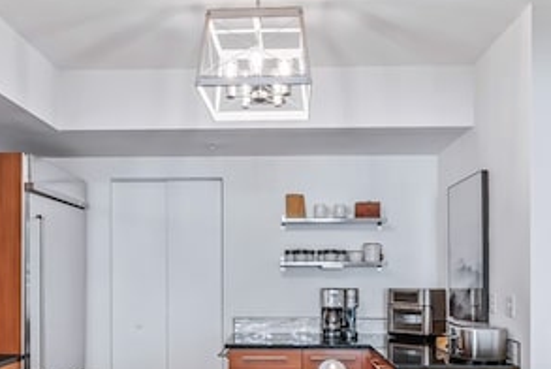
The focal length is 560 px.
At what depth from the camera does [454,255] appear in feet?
13.1

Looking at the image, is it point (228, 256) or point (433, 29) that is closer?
point (433, 29)

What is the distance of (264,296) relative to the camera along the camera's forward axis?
14.9 ft

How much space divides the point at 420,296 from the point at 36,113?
2937mm

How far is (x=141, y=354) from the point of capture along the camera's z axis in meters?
4.45

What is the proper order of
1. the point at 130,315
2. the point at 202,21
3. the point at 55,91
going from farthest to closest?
1. the point at 130,315
2. the point at 55,91
3. the point at 202,21

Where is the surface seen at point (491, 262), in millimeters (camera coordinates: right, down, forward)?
(1281, 476, 3316)

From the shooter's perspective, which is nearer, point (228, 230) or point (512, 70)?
point (512, 70)

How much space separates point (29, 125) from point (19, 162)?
0.31 m

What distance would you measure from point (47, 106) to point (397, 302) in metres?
2.85

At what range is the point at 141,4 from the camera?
2.91 metres

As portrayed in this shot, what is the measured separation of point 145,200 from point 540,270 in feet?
10.1

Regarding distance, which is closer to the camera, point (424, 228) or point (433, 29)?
point (433, 29)

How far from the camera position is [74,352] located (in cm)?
404

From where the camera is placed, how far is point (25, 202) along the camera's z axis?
342cm

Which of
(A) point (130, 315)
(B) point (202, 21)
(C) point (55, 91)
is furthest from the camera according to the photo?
(A) point (130, 315)

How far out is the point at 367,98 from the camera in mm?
3831

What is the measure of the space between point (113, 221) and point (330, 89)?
6.86ft

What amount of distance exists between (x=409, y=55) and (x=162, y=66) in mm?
1570

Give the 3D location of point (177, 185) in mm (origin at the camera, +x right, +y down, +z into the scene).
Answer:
(-821, 29, 4708)

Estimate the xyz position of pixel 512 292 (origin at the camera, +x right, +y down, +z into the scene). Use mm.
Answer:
(1275, 593, 2987)

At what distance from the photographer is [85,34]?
10.7 feet

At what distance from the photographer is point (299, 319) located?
4.51 m
